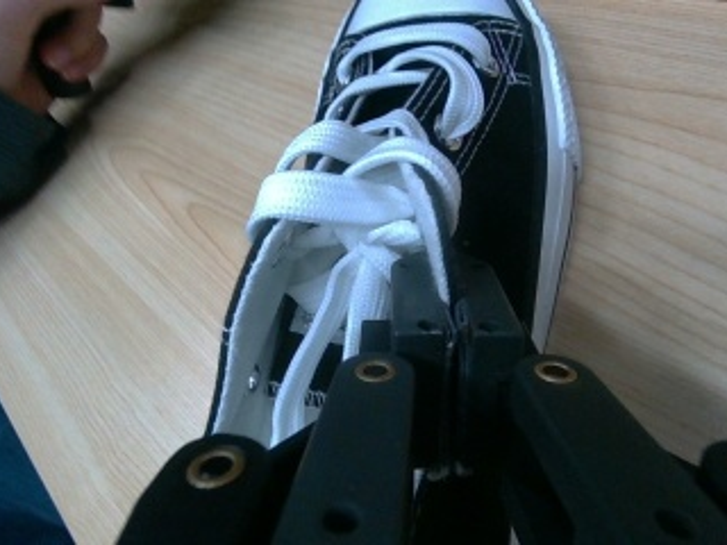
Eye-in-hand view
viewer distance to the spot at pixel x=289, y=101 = 249 mm.
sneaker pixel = x=441, y=103
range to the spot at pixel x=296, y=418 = 117 mm.
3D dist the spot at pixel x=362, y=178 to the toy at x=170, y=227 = Toy not found.
